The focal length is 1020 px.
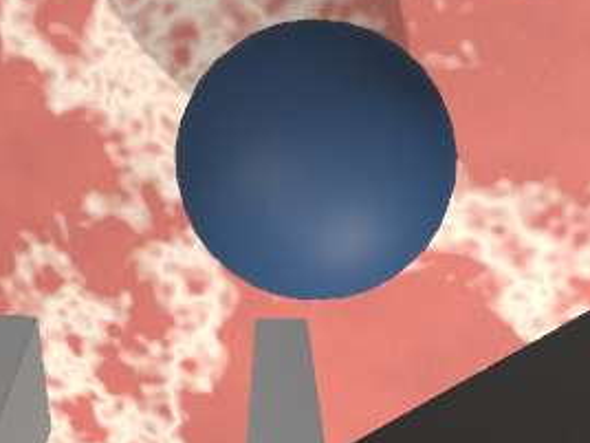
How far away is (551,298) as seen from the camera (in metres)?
0.277

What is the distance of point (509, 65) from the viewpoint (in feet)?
0.835

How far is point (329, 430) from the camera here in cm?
31.5

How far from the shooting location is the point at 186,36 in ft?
0.907

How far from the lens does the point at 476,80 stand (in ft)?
0.848

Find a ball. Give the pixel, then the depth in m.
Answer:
[315, 159], 0.210 m
